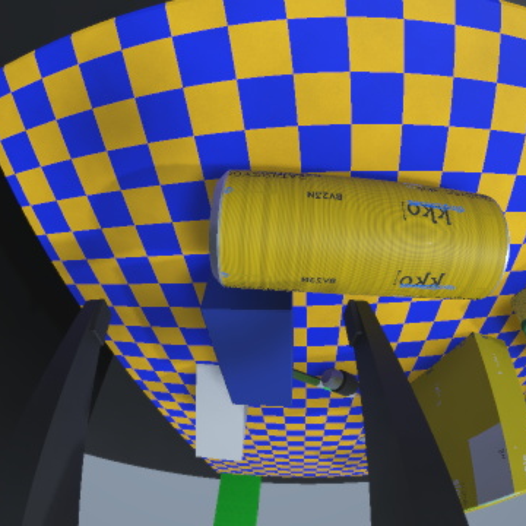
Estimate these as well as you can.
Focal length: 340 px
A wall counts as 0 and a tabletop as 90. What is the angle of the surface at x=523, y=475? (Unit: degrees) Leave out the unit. 0
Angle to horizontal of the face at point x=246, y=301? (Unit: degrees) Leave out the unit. 89
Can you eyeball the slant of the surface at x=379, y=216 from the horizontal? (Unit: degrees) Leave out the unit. 55
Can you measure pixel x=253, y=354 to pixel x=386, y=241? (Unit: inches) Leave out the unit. 4.1
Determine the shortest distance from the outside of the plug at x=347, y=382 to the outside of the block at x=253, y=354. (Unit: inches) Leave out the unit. 1.1
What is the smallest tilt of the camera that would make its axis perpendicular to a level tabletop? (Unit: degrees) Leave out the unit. 42
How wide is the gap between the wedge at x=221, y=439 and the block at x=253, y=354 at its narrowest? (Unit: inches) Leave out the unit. 0.6
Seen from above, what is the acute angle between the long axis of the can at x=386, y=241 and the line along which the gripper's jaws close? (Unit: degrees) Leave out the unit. 1
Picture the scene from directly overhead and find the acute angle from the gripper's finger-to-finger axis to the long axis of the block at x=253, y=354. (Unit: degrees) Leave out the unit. 83
